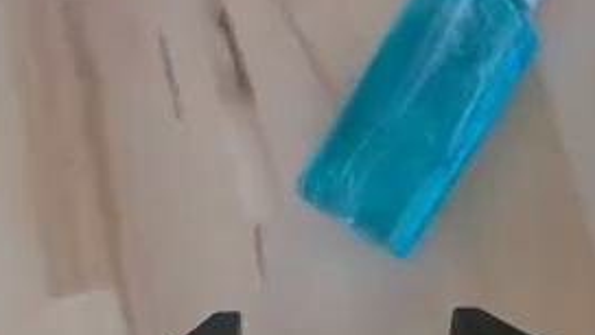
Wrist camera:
dist the spot at 51,189 to the spot at 449,14 (centimetres)? -> about 13.0 cm
Could you estimate how far the small tube @ 427,110 is from the camera (centimetres)? -> about 17.4 cm
Tell me the distance from the camera to the spot at 285,259. [centimetres] -> about 19.9 cm
Tell me the distance from the viewpoint to the spot at 318,220. [centimetres] -> about 19.8 cm
Say which is more distant from the camera: the spot at 51,189 or the spot at 469,33. -> the spot at 51,189
Let me know the depth of the spot at 449,14. [centimetres] -> about 17.4 cm
Is the camera more than 40 cm away from the spot at 71,266? -> no
distance from camera to the spot at 445,99 (centimetres)? -> about 17.4 cm
